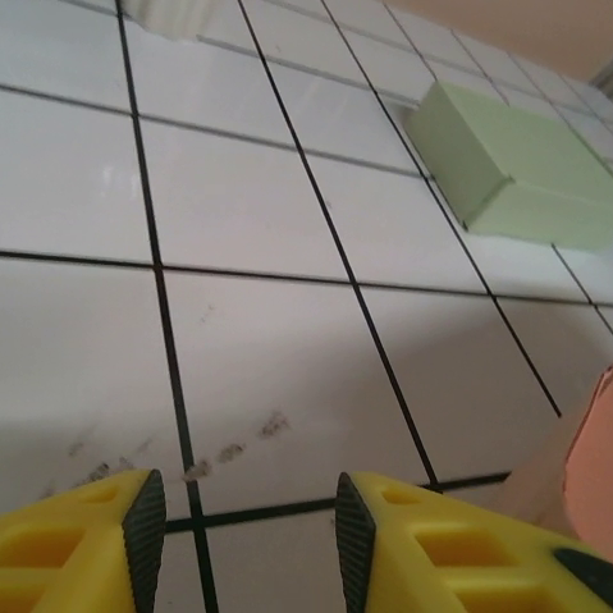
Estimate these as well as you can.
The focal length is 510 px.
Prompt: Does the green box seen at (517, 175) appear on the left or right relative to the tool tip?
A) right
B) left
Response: A

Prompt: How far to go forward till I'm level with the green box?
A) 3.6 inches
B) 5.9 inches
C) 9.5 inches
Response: C

